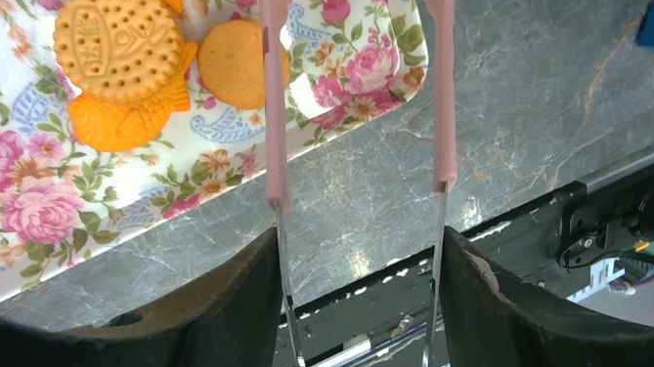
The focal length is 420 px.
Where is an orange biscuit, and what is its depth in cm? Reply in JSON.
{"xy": [230, 59], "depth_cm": 19.6}
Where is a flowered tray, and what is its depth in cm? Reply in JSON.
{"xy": [49, 200], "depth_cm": 19.7}
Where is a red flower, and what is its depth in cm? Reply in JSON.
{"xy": [336, 5], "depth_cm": 21.4}
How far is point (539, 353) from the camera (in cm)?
6.2
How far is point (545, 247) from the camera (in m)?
0.354
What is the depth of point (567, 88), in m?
0.299
